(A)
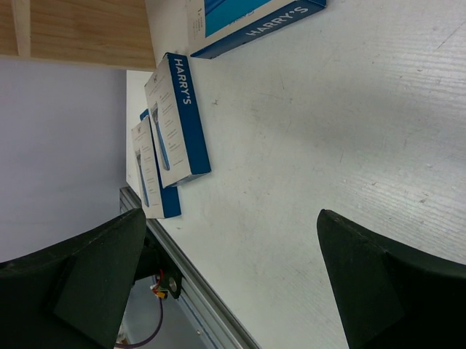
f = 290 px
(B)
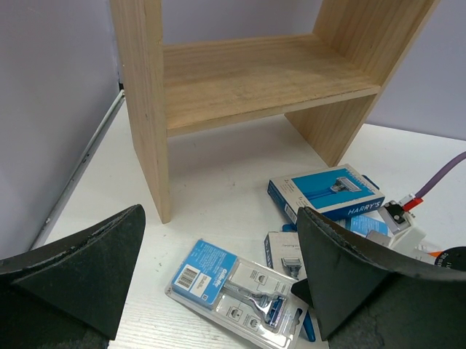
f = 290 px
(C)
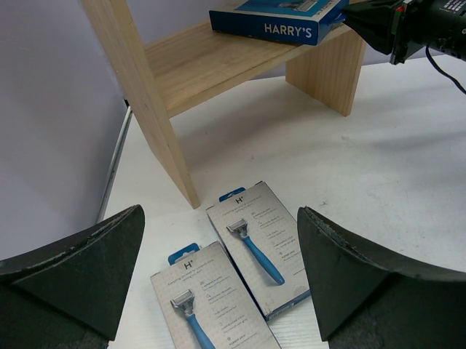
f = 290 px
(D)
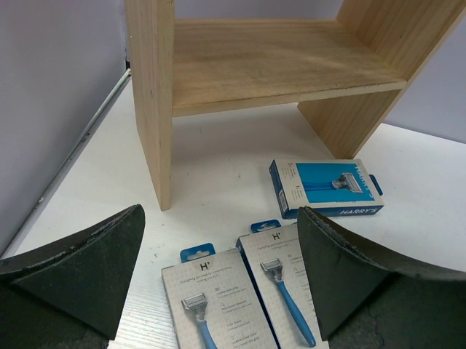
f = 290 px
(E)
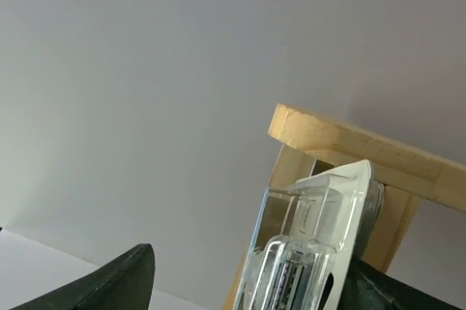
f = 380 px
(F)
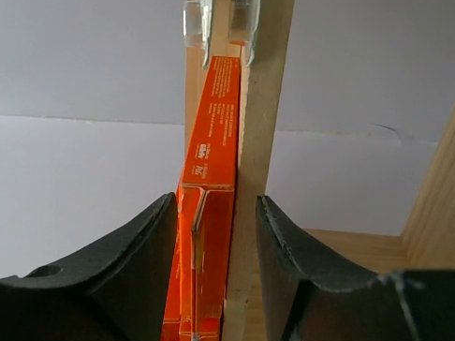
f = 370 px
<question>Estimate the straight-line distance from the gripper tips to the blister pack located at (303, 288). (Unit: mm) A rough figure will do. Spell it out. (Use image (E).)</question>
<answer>Thirty-five millimetres.</answer>
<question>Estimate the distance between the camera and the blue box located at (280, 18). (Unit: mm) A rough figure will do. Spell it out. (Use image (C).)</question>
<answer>Four hundred five millimetres.</answer>
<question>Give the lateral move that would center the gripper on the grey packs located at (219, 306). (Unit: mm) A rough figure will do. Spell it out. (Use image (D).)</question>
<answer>Left eleven millimetres.</answer>
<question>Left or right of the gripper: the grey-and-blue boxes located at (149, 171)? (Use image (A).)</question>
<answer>Left.</answer>
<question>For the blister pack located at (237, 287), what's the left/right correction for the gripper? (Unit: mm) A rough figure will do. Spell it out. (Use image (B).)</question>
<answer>Right twelve millimetres.</answer>
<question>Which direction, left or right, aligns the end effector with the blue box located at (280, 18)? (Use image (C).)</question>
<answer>Right.</answer>
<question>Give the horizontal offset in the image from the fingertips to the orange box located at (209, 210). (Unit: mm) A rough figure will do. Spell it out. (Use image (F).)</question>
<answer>Left five millimetres.</answer>
